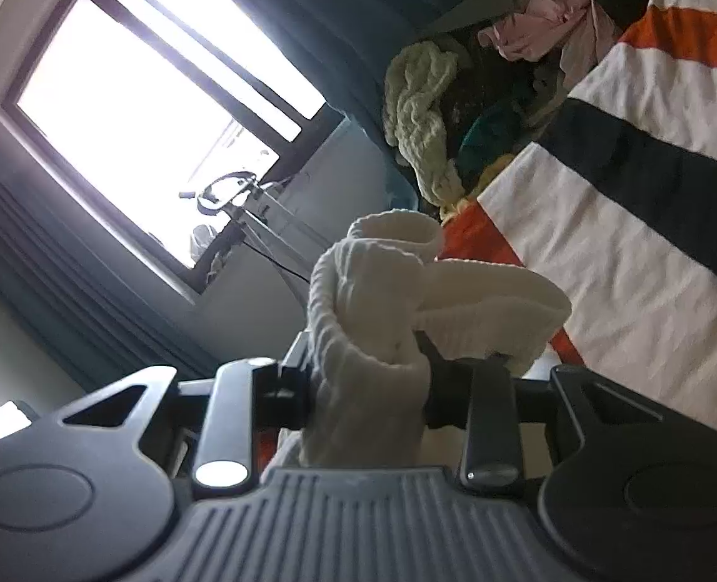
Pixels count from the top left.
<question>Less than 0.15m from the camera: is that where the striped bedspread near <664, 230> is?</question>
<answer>No.</answer>
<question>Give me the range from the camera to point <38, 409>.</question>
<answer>~1.71m.</answer>
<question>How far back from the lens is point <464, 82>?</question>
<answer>~1.21m.</answer>
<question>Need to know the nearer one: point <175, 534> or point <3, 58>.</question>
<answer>Point <175, 534>.</answer>
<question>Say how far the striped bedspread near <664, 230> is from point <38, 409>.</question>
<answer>~2.29m.</answer>
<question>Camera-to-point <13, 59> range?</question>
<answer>~1.54m.</answer>
